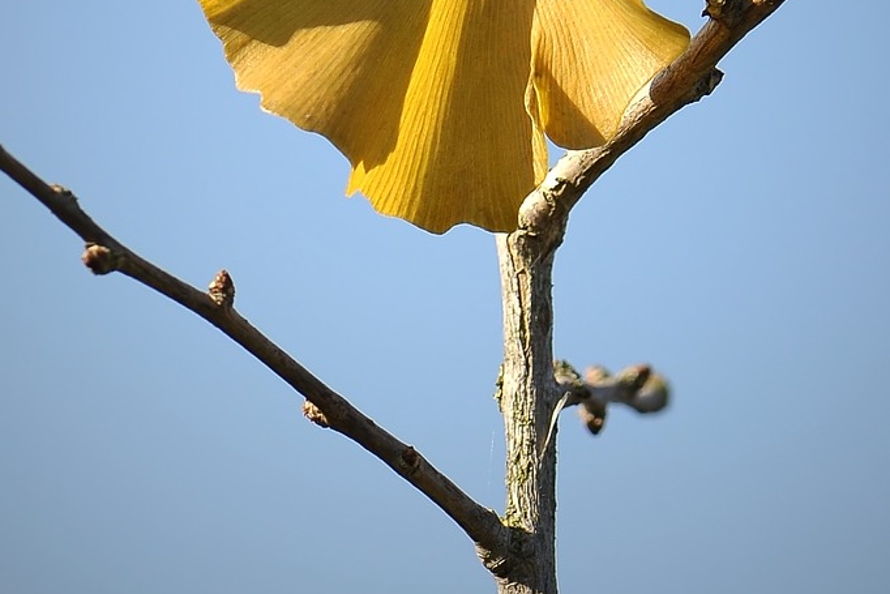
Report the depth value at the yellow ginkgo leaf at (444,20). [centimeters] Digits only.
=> 32.4
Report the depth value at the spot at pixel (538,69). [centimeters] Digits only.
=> 32.1
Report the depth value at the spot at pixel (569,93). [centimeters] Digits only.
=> 31.9
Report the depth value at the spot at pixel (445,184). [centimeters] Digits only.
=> 32.6
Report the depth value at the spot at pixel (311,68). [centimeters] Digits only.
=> 32.3
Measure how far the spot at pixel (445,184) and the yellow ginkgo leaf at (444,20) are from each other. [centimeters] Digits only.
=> 2.3
